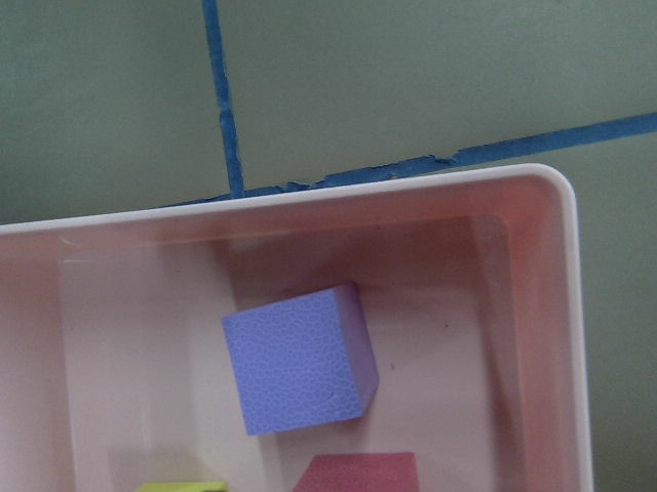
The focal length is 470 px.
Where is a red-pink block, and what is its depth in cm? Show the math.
Location: (380, 472)
Opposite edges: (305, 472), (416, 472)
Apparent size = 416 − 305 = 111 px
Real size ≈ 6.2 cm
Distance from the camera = focal length × real size / apparent size = 470 × 6.2 / 111 = 26.3 cm
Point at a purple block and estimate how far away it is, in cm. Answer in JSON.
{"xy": [302, 358], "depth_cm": 23.1}
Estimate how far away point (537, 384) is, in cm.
24.2
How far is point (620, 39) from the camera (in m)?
0.251
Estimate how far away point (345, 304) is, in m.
0.247
